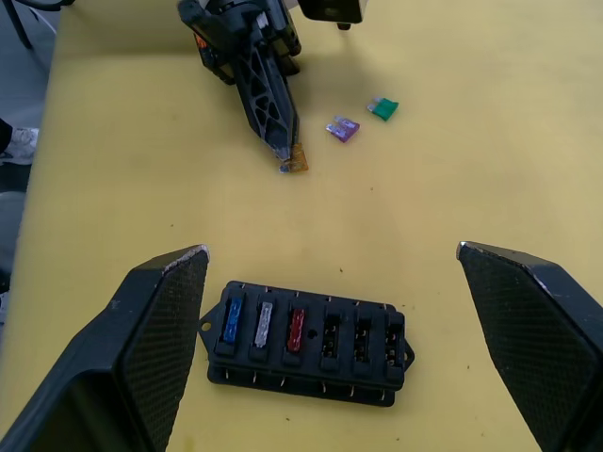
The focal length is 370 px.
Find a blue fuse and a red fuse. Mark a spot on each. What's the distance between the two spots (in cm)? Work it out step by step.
Blue fuse: at (229, 334), depth ≈ 17.0 cm
Red fuse: at (294, 343), depth ≈ 17.0 cm
Offset in the image plane ≈ 3.1 cm
Depth offset = 17.0 - 17.0 = 0.0 cm
Total distance = √(offset in the image plane² + depth offset²) = √(3.1² + 0.0²) = 3.1 cm
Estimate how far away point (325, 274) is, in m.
0.217
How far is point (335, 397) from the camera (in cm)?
18.0
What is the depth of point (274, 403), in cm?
18.4
